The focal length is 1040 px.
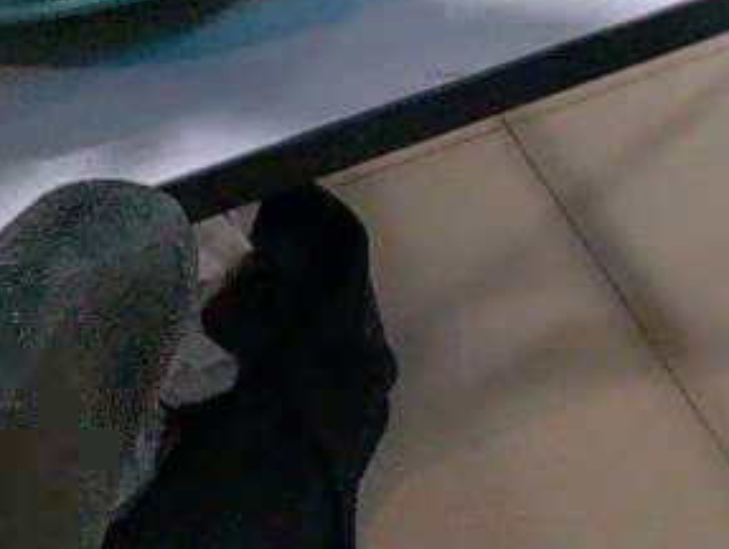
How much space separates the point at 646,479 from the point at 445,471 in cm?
16.9

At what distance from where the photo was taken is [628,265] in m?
0.996

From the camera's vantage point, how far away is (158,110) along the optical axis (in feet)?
0.718

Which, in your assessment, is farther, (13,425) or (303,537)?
(303,537)

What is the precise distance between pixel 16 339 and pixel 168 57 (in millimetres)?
168

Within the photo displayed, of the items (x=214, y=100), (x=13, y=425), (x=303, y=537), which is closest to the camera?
(x=13, y=425)

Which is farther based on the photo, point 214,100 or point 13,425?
point 214,100

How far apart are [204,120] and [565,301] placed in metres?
0.802

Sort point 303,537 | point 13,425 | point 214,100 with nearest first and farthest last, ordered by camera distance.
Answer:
1. point 13,425
2. point 214,100
3. point 303,537

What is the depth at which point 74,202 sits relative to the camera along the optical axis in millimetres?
91

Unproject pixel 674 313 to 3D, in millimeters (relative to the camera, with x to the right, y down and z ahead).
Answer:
(290, 37, 962)

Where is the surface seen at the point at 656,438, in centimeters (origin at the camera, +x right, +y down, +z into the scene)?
(25.3, 14.0, 90.2)

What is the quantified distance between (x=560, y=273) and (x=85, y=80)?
2.668ft

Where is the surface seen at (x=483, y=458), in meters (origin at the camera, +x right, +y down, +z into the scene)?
(0.104, 0.157, 0.910)

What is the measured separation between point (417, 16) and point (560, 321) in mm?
770

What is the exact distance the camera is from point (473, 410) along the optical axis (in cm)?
93.5

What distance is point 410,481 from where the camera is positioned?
910 millimetres

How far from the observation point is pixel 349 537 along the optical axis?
33.91 inches

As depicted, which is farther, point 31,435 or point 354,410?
point 354,410

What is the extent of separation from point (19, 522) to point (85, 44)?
18.3cm

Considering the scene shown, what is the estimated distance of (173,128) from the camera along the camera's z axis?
21.5cm

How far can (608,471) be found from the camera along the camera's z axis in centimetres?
89.3

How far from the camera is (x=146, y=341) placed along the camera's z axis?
91 mm
